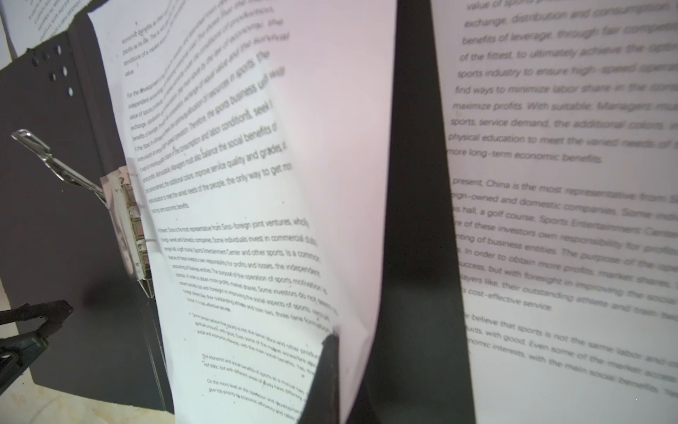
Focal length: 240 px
Measured point to point, the surface at 583,272 and the surface at 418,300 are 3 inches apart.
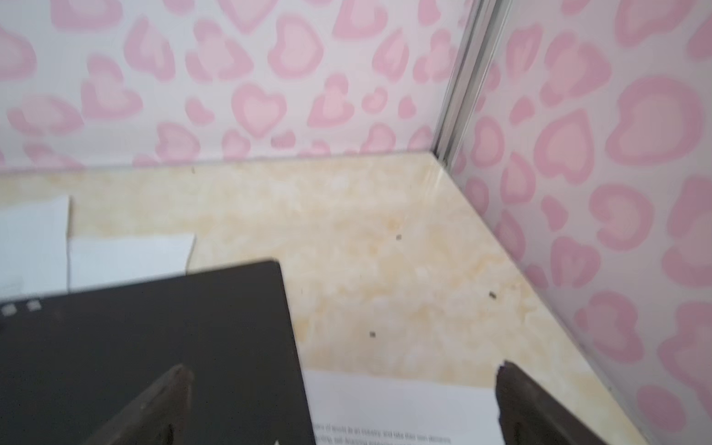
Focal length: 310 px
Measured point to point, the surface at 476,309 and the surface at 644,104 are 9 inches apart.
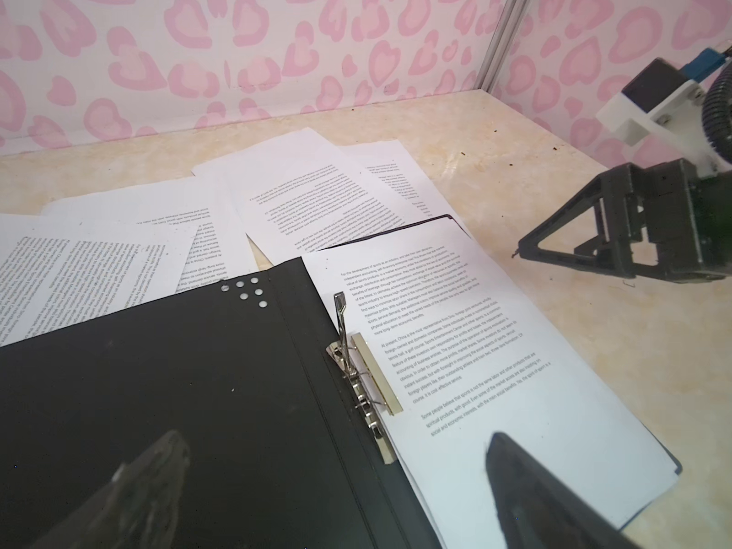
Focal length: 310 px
Measured point to point, the surface at 222,327 and the surface at 454,287 are 10 inches apart.
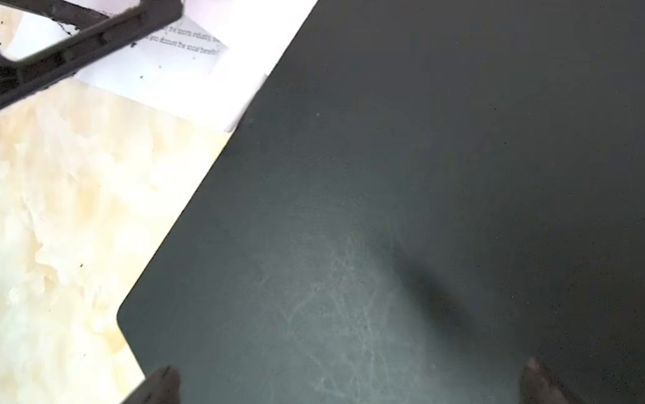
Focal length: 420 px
Measured point to point, the surface at 3,104 and the surface at 481,47 are 6 inches apart.
